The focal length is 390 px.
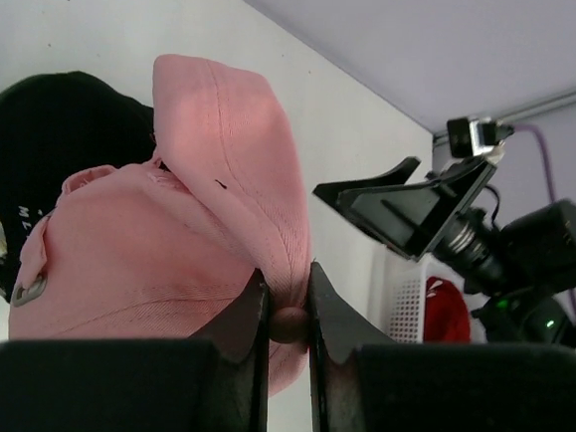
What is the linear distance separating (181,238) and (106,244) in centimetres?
3.4

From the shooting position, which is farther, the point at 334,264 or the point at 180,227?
the point at 334,264

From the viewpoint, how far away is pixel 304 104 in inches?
28.67

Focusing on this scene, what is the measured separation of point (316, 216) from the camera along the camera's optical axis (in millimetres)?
706

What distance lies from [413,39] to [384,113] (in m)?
0.189

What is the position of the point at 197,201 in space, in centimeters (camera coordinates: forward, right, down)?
(15.5, -3.6, -0.6)

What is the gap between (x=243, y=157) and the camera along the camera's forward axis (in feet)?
0.507

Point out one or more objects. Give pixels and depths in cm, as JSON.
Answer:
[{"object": "pink hat", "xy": [173, 230], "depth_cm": 16.5}]

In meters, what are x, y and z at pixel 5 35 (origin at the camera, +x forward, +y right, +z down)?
(0.439, -0.316, -0.201)

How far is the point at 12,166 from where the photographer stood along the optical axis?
0.244 metres

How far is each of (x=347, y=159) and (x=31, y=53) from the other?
53.6cm

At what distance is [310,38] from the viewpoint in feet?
2.462

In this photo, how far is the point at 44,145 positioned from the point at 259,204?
18.6 centimetres

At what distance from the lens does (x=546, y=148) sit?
853mm

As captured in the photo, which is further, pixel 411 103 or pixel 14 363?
pixel 411 103

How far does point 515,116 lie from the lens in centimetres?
91.3

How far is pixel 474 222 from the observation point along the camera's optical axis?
1.097 feet

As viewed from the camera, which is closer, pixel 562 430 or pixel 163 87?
pixel 562 430
